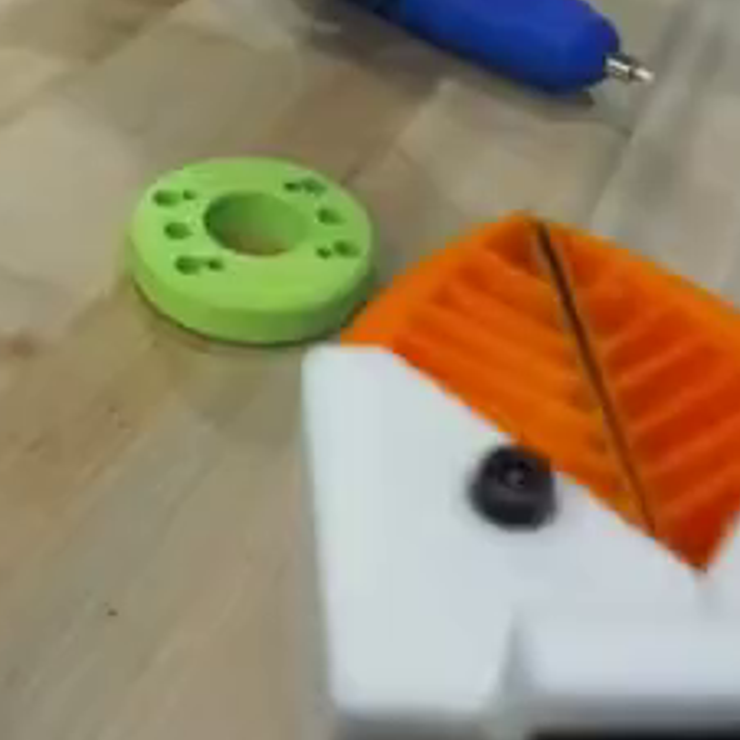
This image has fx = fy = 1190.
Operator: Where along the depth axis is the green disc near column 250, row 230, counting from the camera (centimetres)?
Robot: 44.8 centimetres.
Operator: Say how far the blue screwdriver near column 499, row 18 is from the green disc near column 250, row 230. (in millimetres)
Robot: 180 millimetres.
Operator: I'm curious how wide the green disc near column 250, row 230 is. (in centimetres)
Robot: 8.6 centimetres.
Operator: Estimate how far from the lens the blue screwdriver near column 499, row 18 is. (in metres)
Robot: 0.550 metres.
